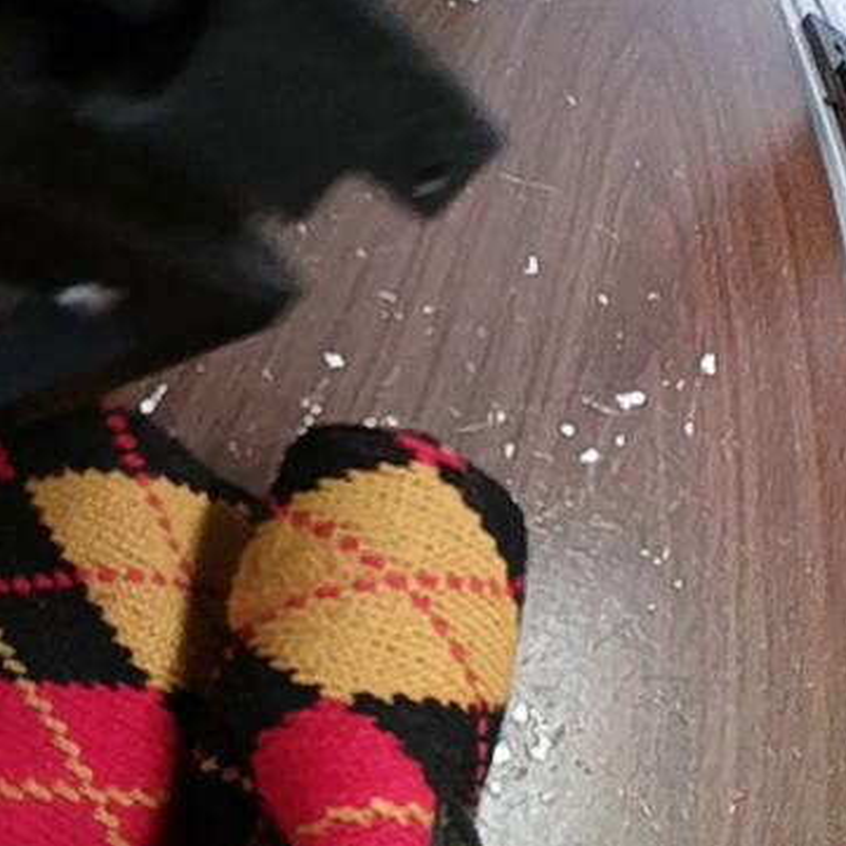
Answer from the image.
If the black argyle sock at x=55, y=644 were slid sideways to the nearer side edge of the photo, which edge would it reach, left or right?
left
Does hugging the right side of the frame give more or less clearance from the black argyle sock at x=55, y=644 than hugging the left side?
more
